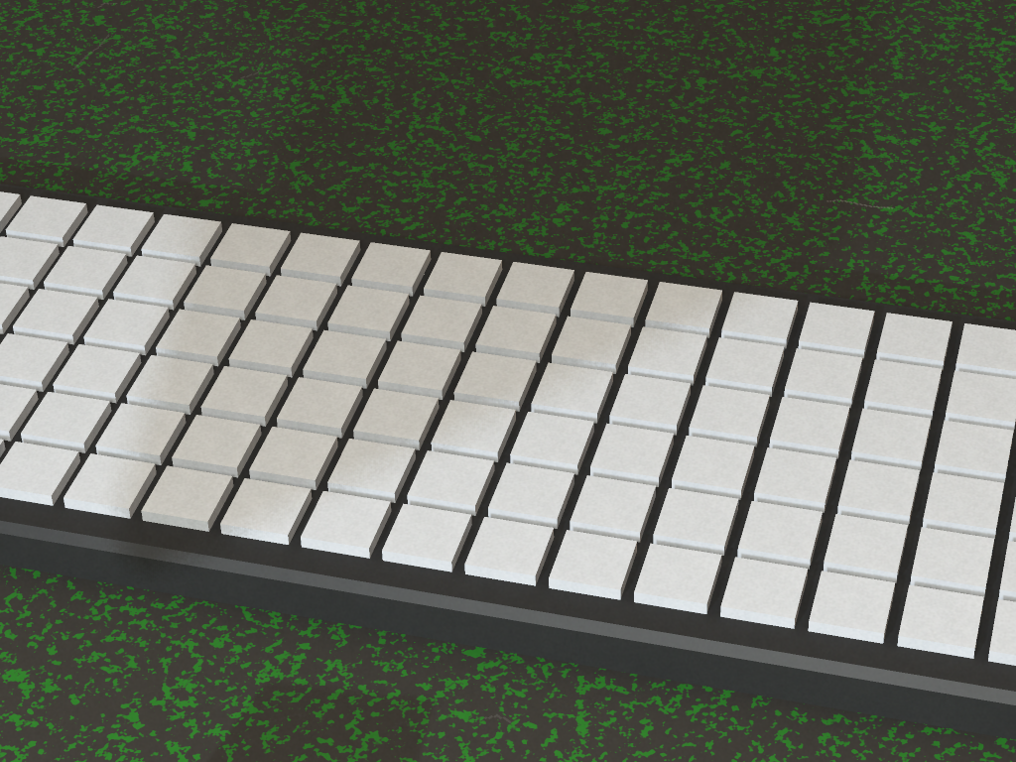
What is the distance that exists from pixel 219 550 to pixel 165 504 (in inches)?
0.72

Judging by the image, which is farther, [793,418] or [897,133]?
[897,133]

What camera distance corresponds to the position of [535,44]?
2.454 ft

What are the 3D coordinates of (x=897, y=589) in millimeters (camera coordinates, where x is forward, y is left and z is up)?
(540, -84, -45)

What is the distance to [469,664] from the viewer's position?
546 mm

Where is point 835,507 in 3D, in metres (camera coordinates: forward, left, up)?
(0.561, -0.074, -0.028)

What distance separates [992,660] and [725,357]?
0.368 feet

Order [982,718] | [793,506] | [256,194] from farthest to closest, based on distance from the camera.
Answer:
[256,194], [793,506], [982,718]

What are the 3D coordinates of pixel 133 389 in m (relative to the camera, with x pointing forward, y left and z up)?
(0.597, 0.090, -0.002)

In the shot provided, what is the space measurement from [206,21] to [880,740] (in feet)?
1.142

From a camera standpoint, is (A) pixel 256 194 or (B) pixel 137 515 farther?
(A) pixel 256 194

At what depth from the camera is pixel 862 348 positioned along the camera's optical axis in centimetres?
60.1

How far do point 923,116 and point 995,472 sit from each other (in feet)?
0.576

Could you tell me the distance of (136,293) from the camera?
62.7cm

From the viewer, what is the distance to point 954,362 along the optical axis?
0.600m

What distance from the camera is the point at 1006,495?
56.2 centimetres

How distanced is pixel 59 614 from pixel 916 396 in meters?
0.205

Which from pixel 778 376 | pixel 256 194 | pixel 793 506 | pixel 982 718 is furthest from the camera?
pixel 256 194

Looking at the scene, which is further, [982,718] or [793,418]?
[793,418]

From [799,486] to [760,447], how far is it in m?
0.019

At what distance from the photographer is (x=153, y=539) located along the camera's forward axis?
0.559 meters

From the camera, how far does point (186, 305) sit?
624 mm

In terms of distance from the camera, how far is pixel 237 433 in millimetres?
583
